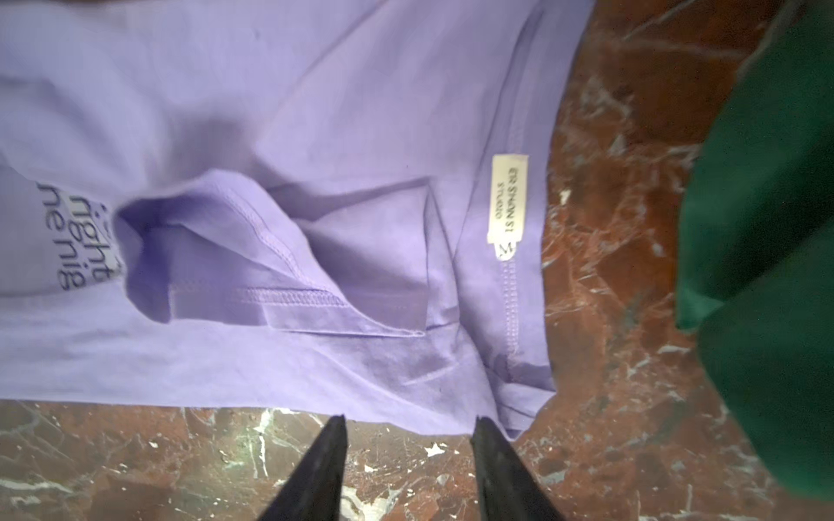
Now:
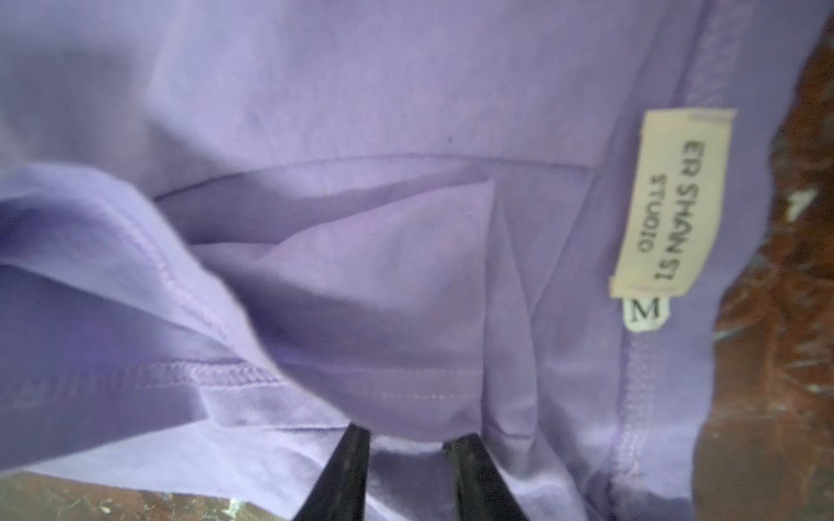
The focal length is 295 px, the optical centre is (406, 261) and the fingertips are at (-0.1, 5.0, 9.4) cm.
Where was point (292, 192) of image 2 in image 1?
[326, 192]
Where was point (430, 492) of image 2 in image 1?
[397, 375]
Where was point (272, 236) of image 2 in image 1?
[314, 215]
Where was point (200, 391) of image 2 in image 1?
[263, 308]
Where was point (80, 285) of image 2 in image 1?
[209, 237]
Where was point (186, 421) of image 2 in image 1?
[255, 324]
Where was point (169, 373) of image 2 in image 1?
[247, 295]
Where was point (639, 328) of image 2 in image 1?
[503, 258]
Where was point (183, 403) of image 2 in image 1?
[254, 314]
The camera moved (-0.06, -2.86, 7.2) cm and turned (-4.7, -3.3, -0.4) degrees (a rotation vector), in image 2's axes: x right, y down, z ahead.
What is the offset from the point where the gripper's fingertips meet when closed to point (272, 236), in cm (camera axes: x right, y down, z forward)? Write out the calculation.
Same point in image 1: (314, 215)
Lens distortion: small
With the camera's turn undone = (314, 215) rotated by (4.7, 3.3, 0.4) degrees = (331, 190)
Disparity in x = 331 - 272 = 59 px
Pixels from centre = 331 - 406 = -75 px
Depth = (focal length × move right - pixels from centre × move ahead) / disparity = (295 × (-0.06) - (-75) × 7.2) / 59 = (-17.7 - (-540)) / 59 = 522.3 / 59 = 8.9 cm
Right of the camera = (x - centre x) × depth / focal length = (272 - 406) × 8.9 / 295 = -4.0 cm
Down from the camera = (y - centre y) × depth / focal length = (236 - 261) × 8.9 / 295 = -0.8 cm
Offset = (right, down, depth) - fingertips = (-4.0, -0.8, 8.9) - (-0.1, 5.0, 9.4) = (-3.9, -5.8, -0.5) cm
Between the fingers? no
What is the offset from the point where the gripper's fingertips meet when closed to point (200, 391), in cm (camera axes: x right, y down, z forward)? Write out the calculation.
Same point in image 1: (263, 308)
Lens distortion: small
With the camera's turn undone = (263, 308) rotated by (4.7, 3.3, 0.4) degrees = (284, 282)
Disparity in y = 282 - 391 = -109 px
Pixels from centre = 282 - 261 = 21 px
Depth = (focal length × move down - pixels from centre × move ahead) / disparity = (295 × (-2.86) - 21 × 7.2) / (-109) = (-843.7 - 151.2) / (-109) = -994.9 / (-109) = 9.1 cm
Right of the camera ≈ -6.4 cm
Down from the camera ≈ 3.8 cm
Offset = (right, down, depth) - fingertips = (-6.4, 3.8, 9.1) - (-0.1, 5.0, 9.4) = (-6.3, -1.2, -0.3) cm
Between the fingers? no
